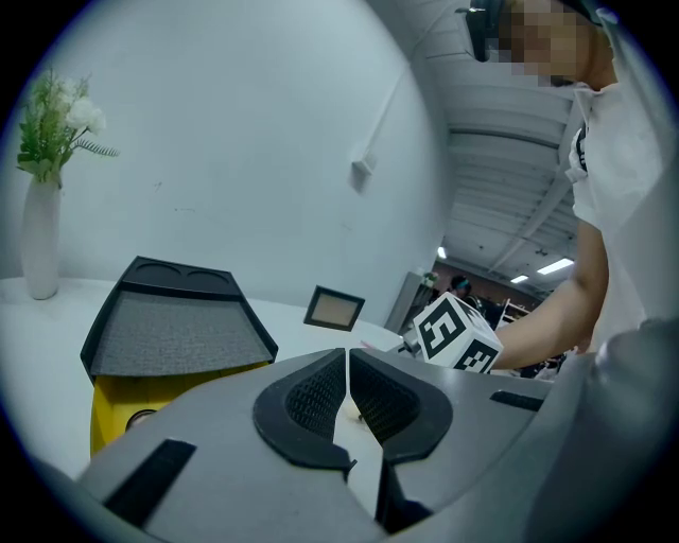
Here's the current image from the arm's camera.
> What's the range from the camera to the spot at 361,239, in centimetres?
73.3 centimetres.
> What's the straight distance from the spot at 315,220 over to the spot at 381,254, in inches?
It's about 20.1 inches.
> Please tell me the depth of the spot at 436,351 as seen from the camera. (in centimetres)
13.6 centimetres.
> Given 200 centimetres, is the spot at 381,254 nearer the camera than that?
Yes.
